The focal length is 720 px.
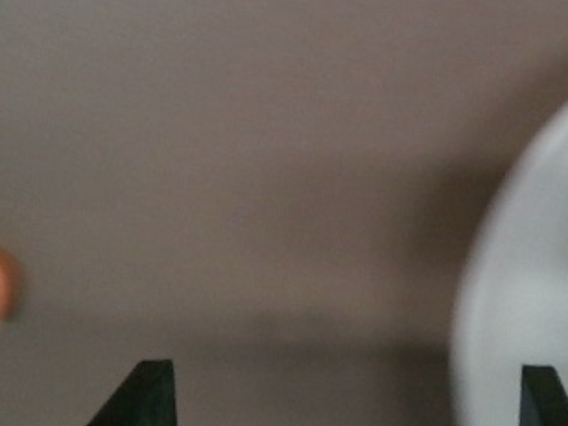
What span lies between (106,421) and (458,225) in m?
0.12

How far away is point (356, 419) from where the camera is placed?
0.24 meters

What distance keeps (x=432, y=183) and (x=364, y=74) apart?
0.04 meters

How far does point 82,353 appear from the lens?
0.24 meters

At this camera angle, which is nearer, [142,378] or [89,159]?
[142,378]

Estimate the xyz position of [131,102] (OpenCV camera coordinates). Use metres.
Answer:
(-0.045, -0.033, 0.220)

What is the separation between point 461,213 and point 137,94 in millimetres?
104

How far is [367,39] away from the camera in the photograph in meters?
0.21

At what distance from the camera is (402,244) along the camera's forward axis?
0.22 m

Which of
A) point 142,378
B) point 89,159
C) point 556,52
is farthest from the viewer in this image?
point 89,159

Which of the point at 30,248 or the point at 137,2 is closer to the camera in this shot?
the point at 137,2

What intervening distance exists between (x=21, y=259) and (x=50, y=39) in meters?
0.07

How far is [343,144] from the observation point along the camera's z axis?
215 millimetres

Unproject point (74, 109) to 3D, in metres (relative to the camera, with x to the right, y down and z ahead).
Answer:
(-0.062, -0.031, 0.223)

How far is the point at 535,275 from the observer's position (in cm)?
21.0

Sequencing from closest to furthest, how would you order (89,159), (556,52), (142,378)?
(142,378)
(556,52)
(89,159)

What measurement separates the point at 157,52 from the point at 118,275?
0.07 m

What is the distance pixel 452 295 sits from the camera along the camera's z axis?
222mm

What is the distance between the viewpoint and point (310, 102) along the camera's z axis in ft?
0.70

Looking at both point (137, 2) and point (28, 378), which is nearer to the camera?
point (137, 2)

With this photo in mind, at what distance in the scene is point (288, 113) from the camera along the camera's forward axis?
0.705ft

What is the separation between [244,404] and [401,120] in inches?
4.08

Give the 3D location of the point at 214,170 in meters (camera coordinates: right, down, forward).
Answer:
(-0.020, -0.013, 0.222)
